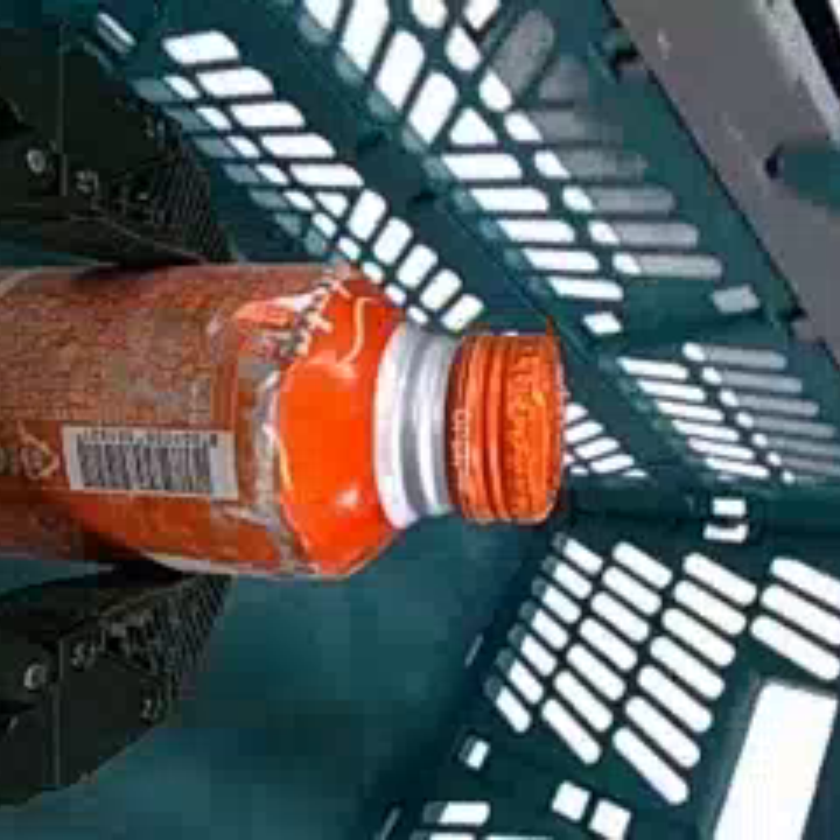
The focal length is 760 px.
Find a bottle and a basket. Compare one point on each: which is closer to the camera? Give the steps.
Bottle: at (208, 418), depth ≈ 13.5 cm
Basket: at (743, 656), depth ≈ 29.4 cm
Comparison: 13.5 < 29.4
Closer to the camera: bottle
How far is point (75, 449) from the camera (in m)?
0.142
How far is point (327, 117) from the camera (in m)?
0.240
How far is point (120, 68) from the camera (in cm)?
26.9
